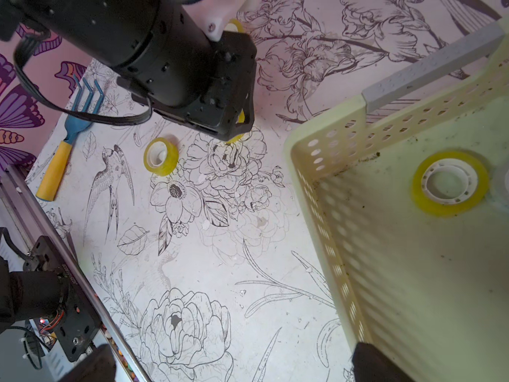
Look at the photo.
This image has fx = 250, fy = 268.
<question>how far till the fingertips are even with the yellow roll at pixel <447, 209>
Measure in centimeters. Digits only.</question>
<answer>12.6</answer>
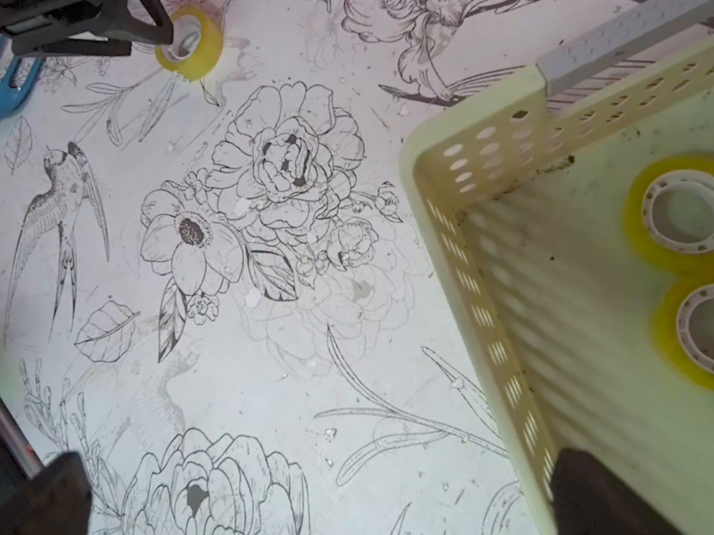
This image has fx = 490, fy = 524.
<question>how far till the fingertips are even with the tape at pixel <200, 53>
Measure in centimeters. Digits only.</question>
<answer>29.8</answer>
